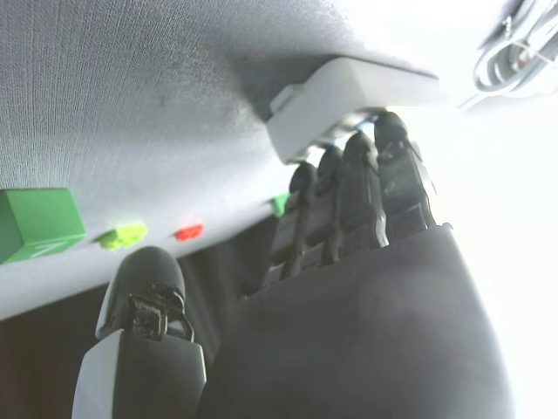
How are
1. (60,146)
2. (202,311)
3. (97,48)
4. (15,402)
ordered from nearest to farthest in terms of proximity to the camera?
(97,48) → (60,146) → (15,402) → (202,311)

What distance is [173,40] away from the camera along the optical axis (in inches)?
3.80

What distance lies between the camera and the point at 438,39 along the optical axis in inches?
7.06

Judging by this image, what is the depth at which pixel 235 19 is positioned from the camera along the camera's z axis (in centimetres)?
9.9

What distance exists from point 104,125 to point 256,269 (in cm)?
74.6

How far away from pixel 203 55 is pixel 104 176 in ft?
0.333

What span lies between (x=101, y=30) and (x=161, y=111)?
0.050m

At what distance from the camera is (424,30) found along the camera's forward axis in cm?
16.1

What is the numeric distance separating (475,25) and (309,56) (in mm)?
123

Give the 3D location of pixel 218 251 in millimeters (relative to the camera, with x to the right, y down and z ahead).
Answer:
(-228, 82, 816)

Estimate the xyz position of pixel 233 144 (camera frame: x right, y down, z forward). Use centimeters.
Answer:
(-4.6, -5.6, 20.3)

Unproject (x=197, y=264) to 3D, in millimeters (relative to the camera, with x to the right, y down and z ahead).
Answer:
(-282, 115, 803)

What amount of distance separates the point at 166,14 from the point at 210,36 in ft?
0.060

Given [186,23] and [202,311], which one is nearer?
[186,23]

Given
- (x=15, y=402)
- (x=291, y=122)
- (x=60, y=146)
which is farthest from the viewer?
(x=15, y=402)

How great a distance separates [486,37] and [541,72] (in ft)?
0.152

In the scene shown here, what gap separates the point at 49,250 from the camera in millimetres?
153

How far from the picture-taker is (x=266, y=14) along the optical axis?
0.103 metres

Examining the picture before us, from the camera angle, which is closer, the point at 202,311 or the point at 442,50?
the point at 442,50

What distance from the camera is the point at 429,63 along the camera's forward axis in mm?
208

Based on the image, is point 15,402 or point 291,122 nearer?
point 291,122

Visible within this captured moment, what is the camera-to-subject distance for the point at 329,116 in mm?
146

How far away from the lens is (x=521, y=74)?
0.710 feet
